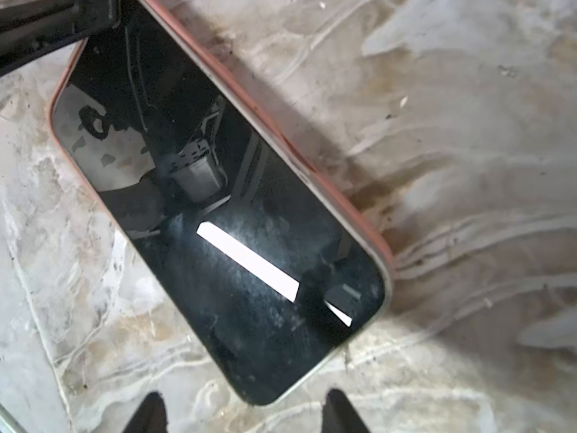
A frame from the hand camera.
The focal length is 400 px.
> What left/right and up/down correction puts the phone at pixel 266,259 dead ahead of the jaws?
Right: 0.3 in, then up: 0.4 in.
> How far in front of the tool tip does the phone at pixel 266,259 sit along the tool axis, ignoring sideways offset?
1.7 in.
